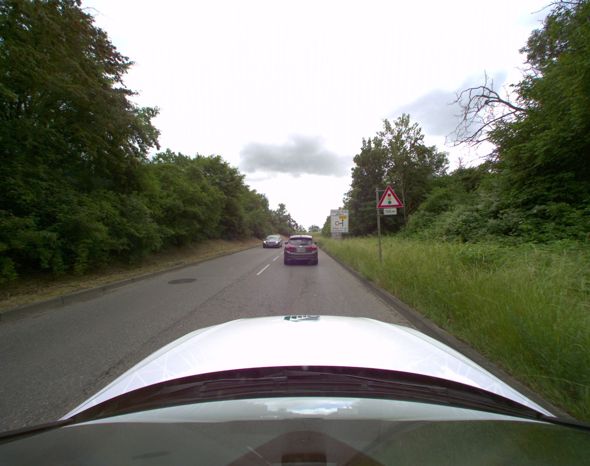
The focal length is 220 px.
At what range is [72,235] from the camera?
7.05 metres

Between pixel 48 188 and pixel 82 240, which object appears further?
pixel 82 240

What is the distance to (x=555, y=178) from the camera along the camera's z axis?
30.1 ft

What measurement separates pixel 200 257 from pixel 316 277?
841cm

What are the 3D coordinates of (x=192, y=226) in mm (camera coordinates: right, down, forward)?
(-6162, -314, 12810)

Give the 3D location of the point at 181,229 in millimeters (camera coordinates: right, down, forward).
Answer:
(-6493, -135, 12211)

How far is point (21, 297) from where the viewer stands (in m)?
4.78

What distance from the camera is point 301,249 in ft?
35.7

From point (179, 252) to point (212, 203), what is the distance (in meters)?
3.61

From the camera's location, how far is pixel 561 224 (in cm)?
864

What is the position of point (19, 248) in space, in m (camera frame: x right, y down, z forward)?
(-7.11, 0.43, 5.62)

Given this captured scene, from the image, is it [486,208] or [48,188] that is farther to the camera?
[486,208]

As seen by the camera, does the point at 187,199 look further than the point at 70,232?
Yes

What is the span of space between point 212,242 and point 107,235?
1227cm

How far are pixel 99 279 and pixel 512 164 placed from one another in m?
17.4

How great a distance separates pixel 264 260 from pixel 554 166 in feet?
49.6

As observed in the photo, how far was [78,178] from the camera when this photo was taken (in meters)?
8.12

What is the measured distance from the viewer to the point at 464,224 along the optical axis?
1191 cm

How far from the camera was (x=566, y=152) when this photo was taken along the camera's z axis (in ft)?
28.1

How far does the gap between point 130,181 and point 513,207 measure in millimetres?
17606

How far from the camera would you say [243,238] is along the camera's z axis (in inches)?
1094

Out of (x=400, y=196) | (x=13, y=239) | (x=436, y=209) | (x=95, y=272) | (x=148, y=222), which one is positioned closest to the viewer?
(x=13, y=239)

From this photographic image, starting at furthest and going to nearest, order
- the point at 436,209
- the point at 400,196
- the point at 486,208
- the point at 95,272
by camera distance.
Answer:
1. the point at 400,196
2. the point at 436,209
3. the point at 486,208
4. the point at 95,272
